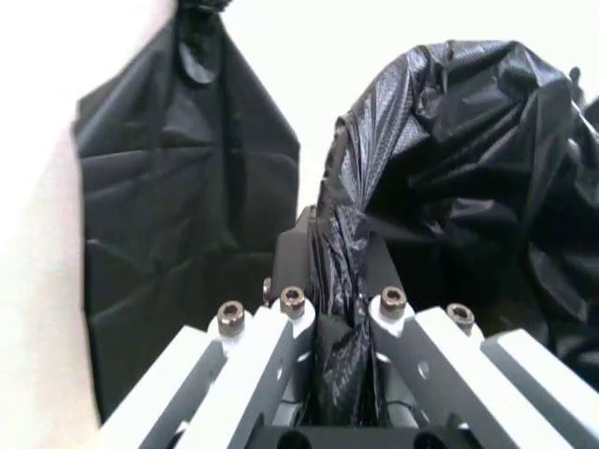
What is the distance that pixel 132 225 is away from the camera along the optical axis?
0.33 m

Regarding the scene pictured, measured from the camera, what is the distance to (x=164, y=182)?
0.35 m

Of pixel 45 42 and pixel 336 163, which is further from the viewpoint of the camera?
pixel 45 42

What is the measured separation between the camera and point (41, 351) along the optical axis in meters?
0.32

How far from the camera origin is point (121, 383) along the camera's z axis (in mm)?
339

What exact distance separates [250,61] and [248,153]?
100mm

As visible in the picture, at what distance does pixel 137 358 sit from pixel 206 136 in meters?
0.22

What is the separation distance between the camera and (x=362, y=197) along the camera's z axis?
113 millimetres

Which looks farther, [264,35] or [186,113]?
[264,35]

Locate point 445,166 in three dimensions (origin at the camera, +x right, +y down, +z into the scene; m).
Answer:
(0.066, -0.020, 0.134)

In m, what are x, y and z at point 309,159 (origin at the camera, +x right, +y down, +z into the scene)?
(0.021, -0.088, 0.538)

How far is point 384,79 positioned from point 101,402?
1.216 feet

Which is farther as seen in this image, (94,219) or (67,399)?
(67,399)

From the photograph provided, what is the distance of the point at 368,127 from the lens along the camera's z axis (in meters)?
0.12

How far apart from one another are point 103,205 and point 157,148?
0.07 metres

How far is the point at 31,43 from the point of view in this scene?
27.4 cm

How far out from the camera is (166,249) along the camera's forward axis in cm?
37.8

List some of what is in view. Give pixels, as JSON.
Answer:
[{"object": "garbage bag", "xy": [341, 280]}]
